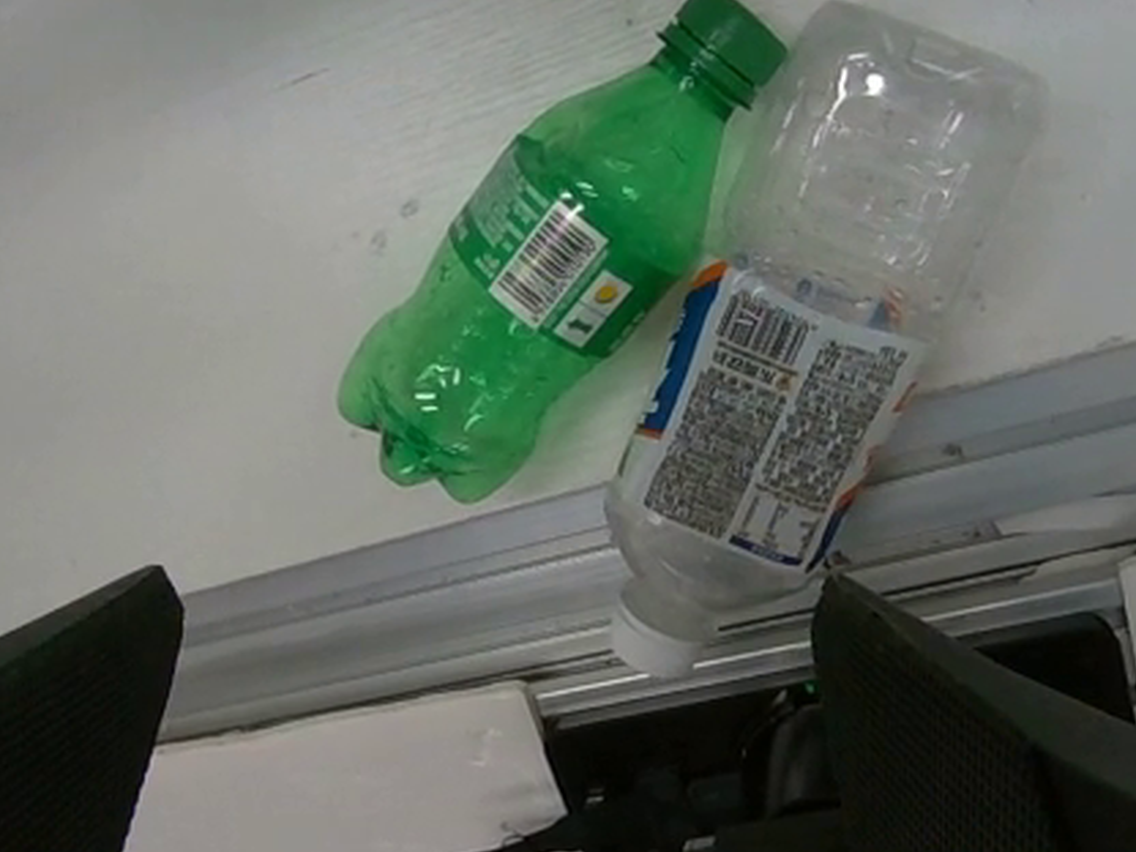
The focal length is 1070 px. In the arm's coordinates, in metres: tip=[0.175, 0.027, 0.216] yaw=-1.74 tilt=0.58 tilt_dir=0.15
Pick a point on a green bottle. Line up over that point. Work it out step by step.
Green bottle: pixel (580, 225)
Spot straight below the gripper: (634, 341)
Gap right in the picture ≈ -0.013 m
Gap up in the picture ≈ 0.034 m
Picture right, in the arm's axes = (cos(yaw), sin(yaw)) = (cos(-1.74), sin(-1.74)) = (-0.168, -0.986)
Picture up, in the arm's axes = (-sin(yaw), cos(yaw)) = (0.986, -0.168)
Move = gap right × picture right + gap up × picture up = -0.013 × (-0.168, -0.986) + 0.034 × (0.986, -0.168) = (0.036, 0.007) m
Goal = tip + move = (0.175, 0.027) + (0.036, 0.007) = (0.211, 0.034) m
Distance to move = √(0.036² + 0.007²) = 0.037 m
Already lined up (within 0.02 m)? 0.037 ≥ 0.02, so no
